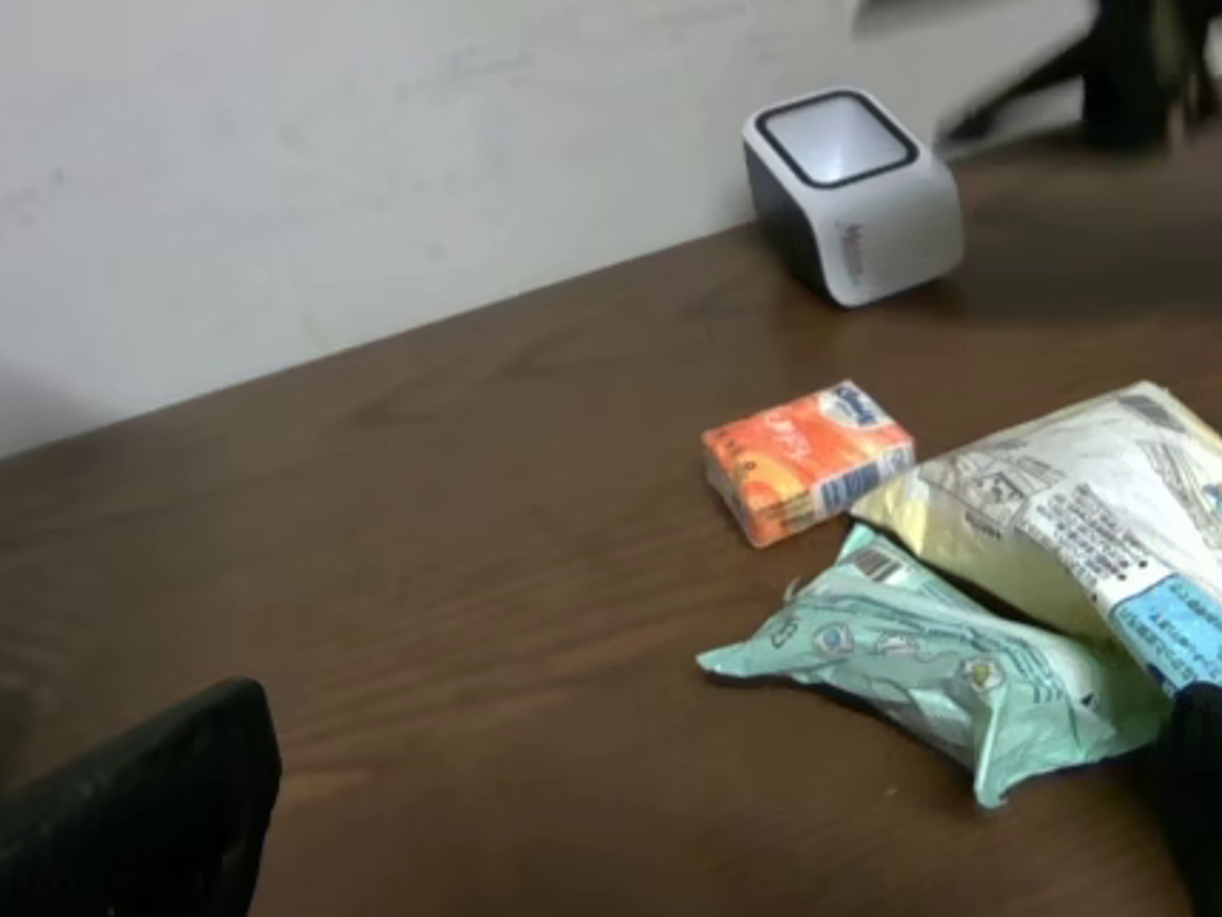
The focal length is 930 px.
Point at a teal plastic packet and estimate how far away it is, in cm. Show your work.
Location: (1032, 701)
Edge pixels: (790, 601), (1111, 756)
Size in the image = √((1111 − 790)² + (756 − 601)²) = 356 px
True size ≈ 10.1 cm
Distance = focal length × true size / size in the image = 930 × 10.1 / 356 = 26.4 cm
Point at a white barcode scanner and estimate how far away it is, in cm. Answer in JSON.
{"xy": [855, 195], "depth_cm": 47.9}
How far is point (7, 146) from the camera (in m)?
0.47
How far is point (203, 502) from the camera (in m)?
0.45
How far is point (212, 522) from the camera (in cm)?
43.7
